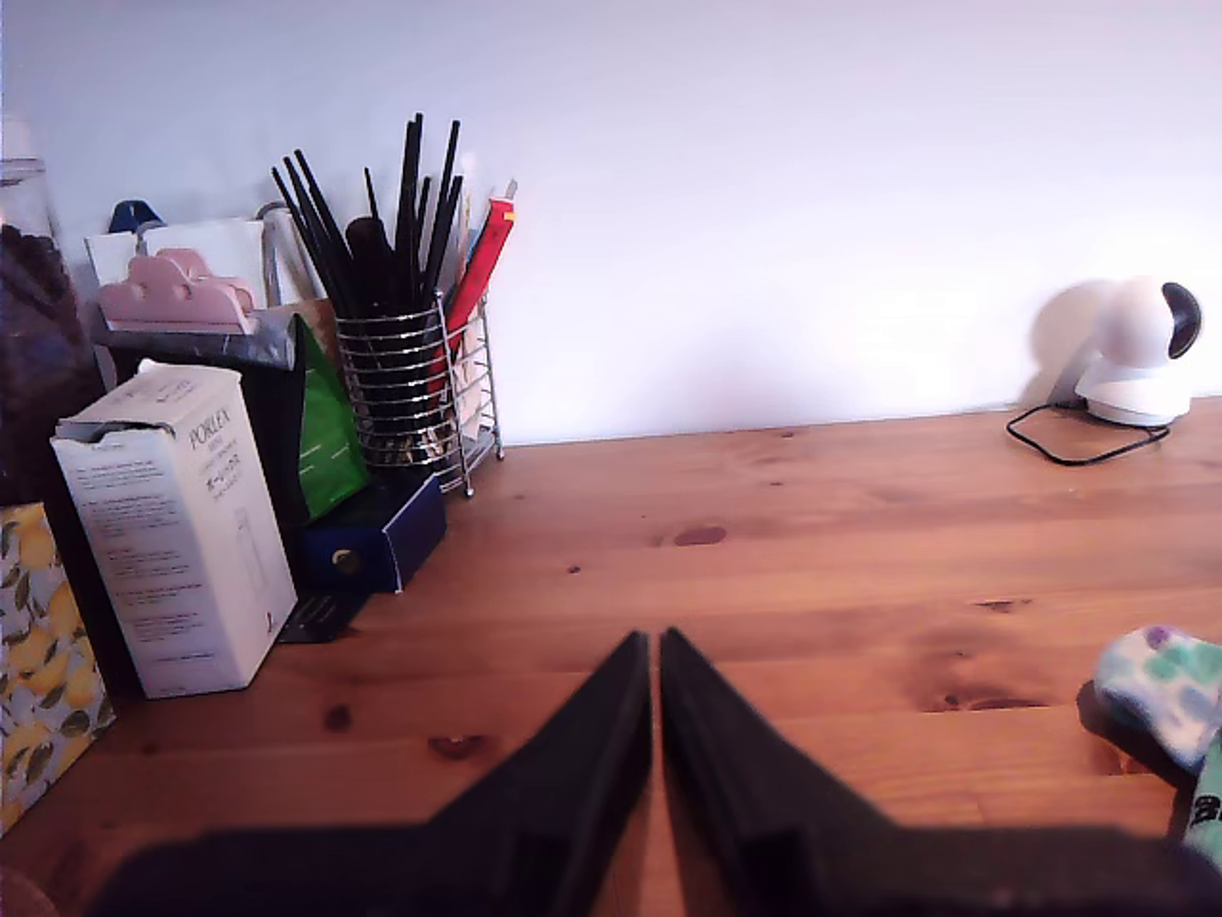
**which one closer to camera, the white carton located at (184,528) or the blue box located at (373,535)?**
the white carton

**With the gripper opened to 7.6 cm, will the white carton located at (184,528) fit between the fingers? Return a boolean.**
false

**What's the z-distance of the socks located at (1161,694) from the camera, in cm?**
about 36.3 cm

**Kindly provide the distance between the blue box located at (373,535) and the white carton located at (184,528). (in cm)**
about 13.3 cm

